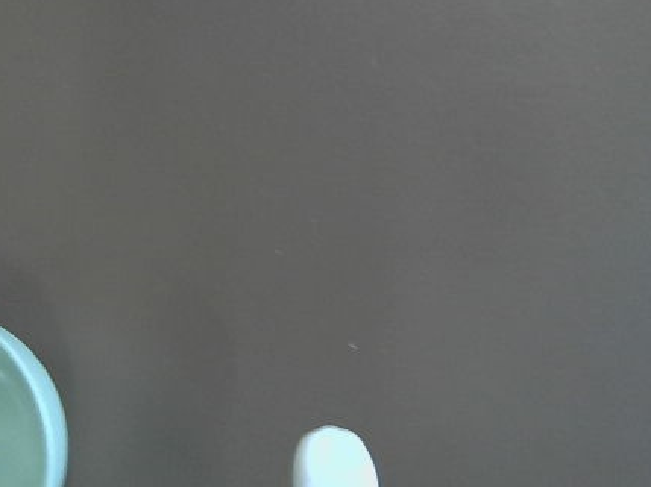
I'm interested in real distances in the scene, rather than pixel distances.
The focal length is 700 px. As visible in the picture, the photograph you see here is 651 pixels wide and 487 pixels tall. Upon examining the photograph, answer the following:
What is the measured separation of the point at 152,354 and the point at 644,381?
0.739ft

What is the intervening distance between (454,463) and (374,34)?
20.4 centimetres

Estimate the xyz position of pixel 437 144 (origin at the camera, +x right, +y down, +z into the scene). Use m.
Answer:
(0.052, -0.046, 0.333)

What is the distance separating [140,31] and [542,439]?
27.4cm

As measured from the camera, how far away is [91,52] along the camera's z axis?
352 millimetres

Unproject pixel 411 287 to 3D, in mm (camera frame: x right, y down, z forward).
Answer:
(40, 20, 330)

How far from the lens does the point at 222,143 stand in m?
0.343

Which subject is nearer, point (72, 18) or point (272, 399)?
point (272, 399)

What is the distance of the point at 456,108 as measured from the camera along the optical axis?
1.095 ft

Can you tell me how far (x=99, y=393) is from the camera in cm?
33.9

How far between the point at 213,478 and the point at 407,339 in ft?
0.373

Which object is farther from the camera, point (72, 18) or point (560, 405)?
point (72, 18)

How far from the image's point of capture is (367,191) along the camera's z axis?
1.098ft

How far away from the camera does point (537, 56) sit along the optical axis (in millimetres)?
332

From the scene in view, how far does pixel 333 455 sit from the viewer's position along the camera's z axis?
13.5 centimetres

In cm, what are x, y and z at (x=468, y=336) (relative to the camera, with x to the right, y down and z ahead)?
(6.5, 4.2, 32.6)

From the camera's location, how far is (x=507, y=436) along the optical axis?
0.322 m

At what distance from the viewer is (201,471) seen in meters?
0.332

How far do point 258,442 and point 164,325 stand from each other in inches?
2.84

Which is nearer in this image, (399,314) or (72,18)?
(399,314)

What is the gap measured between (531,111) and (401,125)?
5.9 cm
